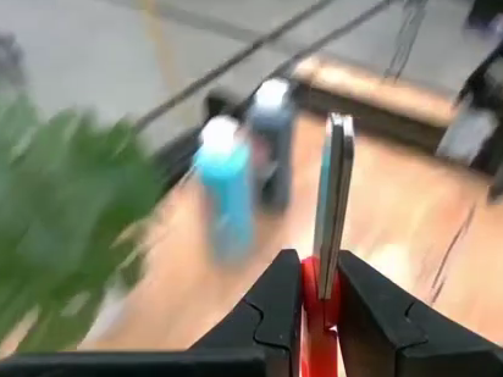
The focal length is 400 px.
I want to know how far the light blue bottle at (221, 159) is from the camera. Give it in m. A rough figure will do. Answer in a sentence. The light blue bottle at (221, 159) sits 0.34 m from the camera.
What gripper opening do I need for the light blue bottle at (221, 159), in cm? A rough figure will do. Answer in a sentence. Side to side, the width of the light blue bottle at (221, 159) is about 4 cm.
